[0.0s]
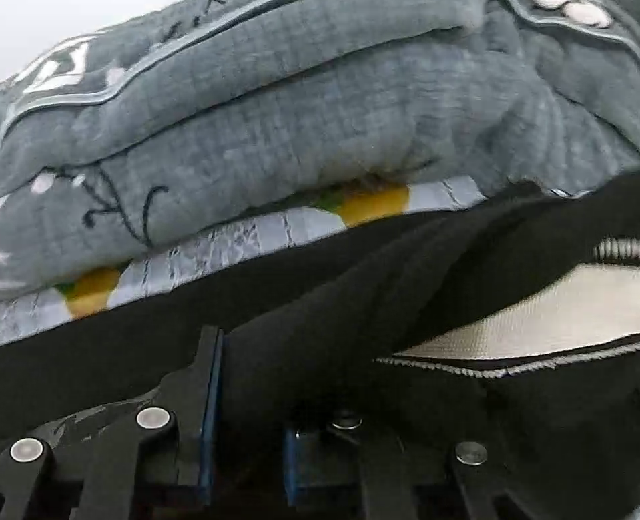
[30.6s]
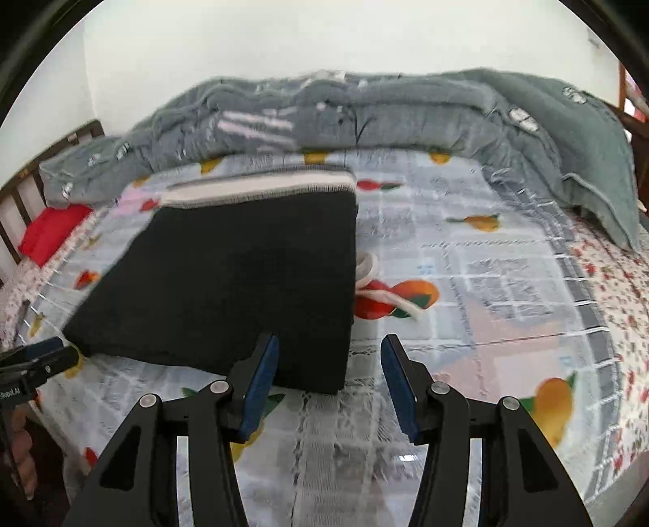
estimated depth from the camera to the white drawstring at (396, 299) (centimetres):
21.0
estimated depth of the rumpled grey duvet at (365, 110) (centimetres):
37.9
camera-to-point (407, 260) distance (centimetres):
24.6
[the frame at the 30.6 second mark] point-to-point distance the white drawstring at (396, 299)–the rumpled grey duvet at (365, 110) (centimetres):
36.3
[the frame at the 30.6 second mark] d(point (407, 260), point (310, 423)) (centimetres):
17.7
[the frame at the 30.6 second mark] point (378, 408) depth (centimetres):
14.5
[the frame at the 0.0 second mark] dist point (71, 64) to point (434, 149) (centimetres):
29.8
